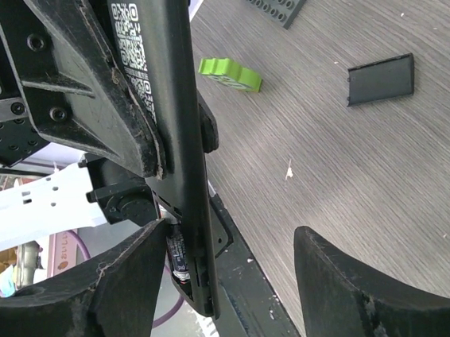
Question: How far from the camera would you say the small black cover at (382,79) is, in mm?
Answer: 325 millimeters.

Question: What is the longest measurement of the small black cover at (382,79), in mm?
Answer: Around 58 millimeters long.

